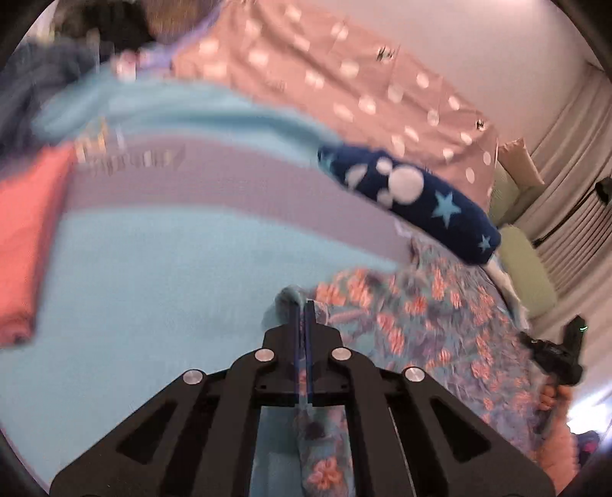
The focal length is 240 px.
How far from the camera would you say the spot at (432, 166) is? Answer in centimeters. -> 74.6 centimeters
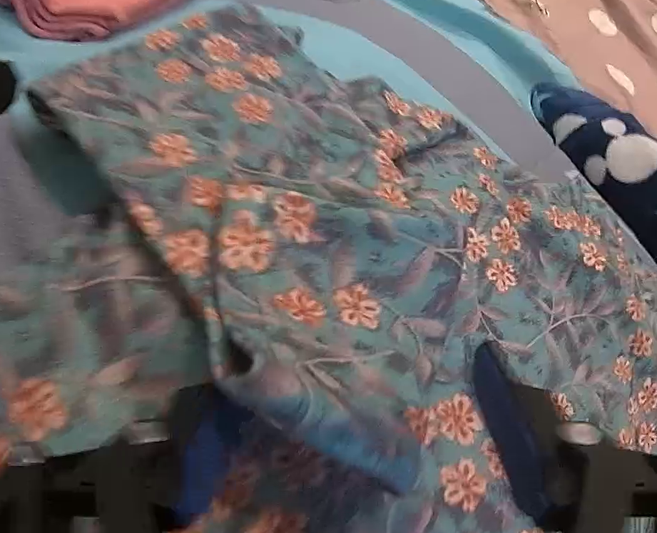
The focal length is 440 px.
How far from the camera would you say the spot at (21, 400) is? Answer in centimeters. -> 10.6 centimeters
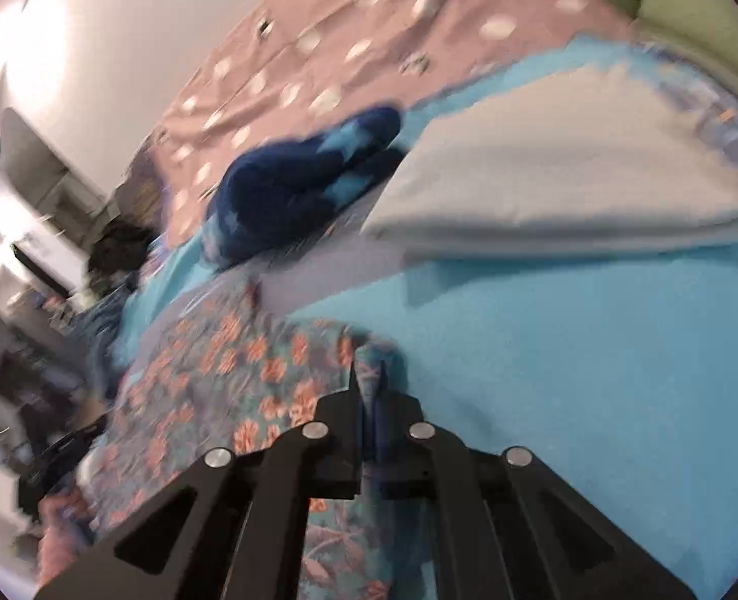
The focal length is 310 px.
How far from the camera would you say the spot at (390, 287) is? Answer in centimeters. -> 16.4 centimeters
